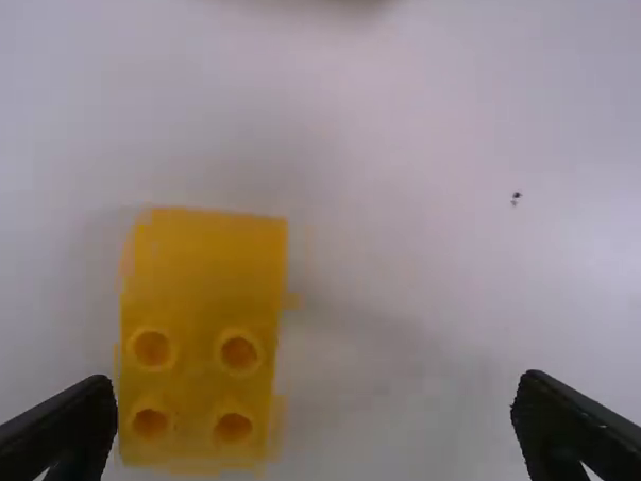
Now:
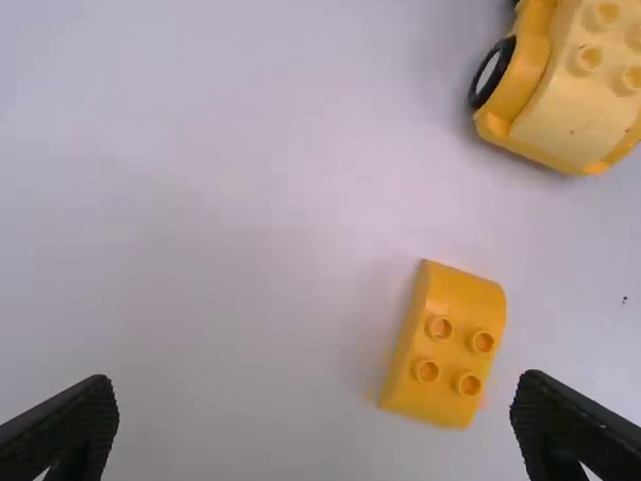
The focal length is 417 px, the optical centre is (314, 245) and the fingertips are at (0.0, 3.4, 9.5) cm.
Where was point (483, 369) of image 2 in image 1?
[248, 399]
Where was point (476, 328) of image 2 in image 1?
[216, 333]
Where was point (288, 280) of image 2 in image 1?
out of view
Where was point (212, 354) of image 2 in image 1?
out of view
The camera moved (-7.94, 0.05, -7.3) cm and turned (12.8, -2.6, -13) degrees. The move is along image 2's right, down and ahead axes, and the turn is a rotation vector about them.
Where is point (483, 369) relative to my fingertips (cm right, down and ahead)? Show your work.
Match in image 1: (248, 399)
Lens distortion: small
Without the rotation = (248, 399) rotated by (-12.8, 2.6, 13) degrees = (213, 494)
Disparity in x = 213 - 483 = -270 px
Pixels from centre = 213 - 314 = -101 px
Depth = (focal length × move right - pixels from centre × move ahead) / disparity = (417 × (-7.94) - (-101) × (-7.3)) / (-270) = (-3310.98 - 737.3) / (-270) = -4048.28 / (-270) = 15.0 cm
Right of the camera = (x - centre x) × depth / focal length = (483 - 314) × 15.0 / 417 = 6.1 cm
Down from the camera = (y - centre y) × depth / focal length = (369 - 245) × 15.0 / 417 = 4.5 cm
From the fingertips = (right, down, depth) - fingertips = (6.1, 4.5, 15.0) - (0.0, 3.4, 9.5) = (6.1, 1.1, 5.5) cm
Is that point where the fingertips would close? no
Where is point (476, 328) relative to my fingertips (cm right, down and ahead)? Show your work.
Match in image 1: (216, 333)
Lens distortion: small
Without the rotation = (216, 333) rotated by (-12.8, 2.6, 13) degrees = (200, 410)
Disparity in x = 200 - 476 = -276 px
Pixels from centre = 200 - 314 = -114 px
Depth = (focal length × move right - pixels from centre × move ahead) / disparity = (417 × (-7.94) - (-114) × (-7.3)) / (-276) = (-3310.98 - 832.2) / (-276) = -4143.18 / (-276) = 15.0 cm
Right of the camera = (x - centre x) × depth / focal length = (476 - 314) × 15.0 / 417 = 5.8 cm
Down from the camera = (y - centre y) × depth / focal length = (328 - 245) × 15.0 / 417 = 3.0 cm
From the fingertips = (right, down, depth) - fingertips = (5.8, 3.0, 15.0) - (0.0, 3.4, 9.5) = (5.8, -0.4, 5.5) cm
Is that point where the fingertips would close? no
